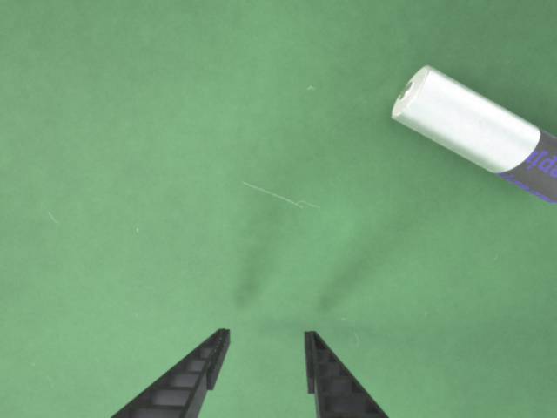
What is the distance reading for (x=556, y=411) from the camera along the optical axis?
13.5cm

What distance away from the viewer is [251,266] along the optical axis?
0.12 meters

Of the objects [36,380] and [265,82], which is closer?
[265,82]

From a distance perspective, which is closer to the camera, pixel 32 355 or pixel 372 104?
pixel 372 104

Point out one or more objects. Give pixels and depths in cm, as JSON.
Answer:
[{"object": "battery", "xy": [479, 131], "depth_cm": 8.6}]

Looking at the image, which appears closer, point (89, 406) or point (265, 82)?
point (265, 82)

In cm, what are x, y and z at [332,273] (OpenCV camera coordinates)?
(2.4, 2.8, 12.2)

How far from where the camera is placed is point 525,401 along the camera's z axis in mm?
134

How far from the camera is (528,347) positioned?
0.13 metres

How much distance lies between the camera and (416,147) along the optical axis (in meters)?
0.11

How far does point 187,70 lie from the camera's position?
0.10 metres

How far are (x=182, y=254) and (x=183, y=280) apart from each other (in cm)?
1.3

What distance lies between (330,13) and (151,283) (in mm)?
133

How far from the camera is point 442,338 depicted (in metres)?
0.13

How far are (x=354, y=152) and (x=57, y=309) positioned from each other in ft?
0.52

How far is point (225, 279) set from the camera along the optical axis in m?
0.13

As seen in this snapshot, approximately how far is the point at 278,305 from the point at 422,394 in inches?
3.39

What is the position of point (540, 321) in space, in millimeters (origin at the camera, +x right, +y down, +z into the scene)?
(116, 50, 122)
